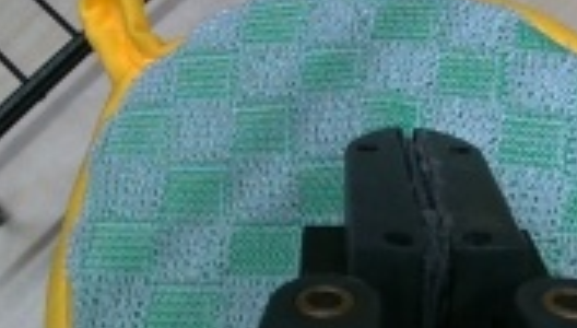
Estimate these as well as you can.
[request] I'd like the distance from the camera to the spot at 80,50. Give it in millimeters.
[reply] Looks like 186 mm.
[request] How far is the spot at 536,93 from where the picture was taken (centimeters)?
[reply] That's 13.6 cm.
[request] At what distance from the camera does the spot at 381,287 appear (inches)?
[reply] The spot at 381,287 sits about 3.2 in away.
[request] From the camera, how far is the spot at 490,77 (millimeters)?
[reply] Its depth is about 140 mm.
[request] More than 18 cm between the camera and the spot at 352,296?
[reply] no
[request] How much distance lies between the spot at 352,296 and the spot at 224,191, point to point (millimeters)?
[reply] It's about 68 mm.
